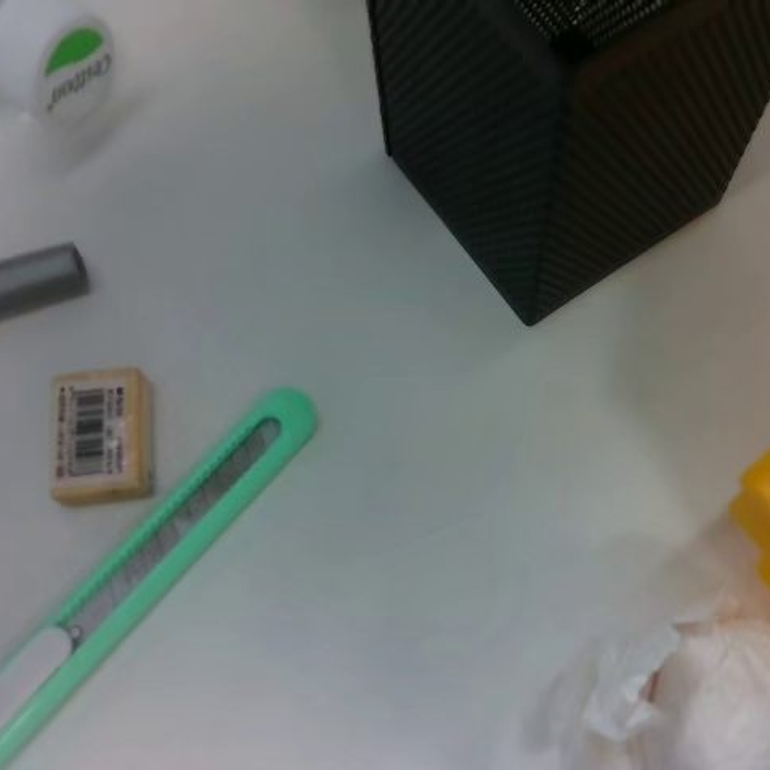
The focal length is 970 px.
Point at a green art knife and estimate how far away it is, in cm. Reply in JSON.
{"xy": [10, 706], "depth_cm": 21.7}
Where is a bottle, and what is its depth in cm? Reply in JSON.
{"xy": [42, 55], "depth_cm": 24.7}
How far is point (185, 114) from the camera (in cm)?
28.8
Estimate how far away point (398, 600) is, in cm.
23.7
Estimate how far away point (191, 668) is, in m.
0.23
